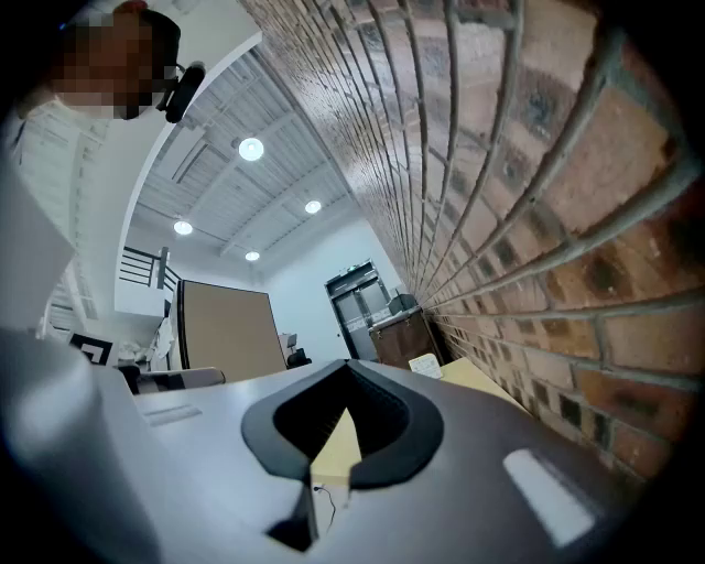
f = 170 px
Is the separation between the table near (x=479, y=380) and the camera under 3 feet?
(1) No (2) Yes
2
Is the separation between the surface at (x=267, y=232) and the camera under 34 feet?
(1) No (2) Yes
2
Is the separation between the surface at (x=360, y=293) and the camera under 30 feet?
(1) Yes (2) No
1
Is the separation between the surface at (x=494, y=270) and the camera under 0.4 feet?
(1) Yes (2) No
2
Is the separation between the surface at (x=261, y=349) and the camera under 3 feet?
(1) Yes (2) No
2
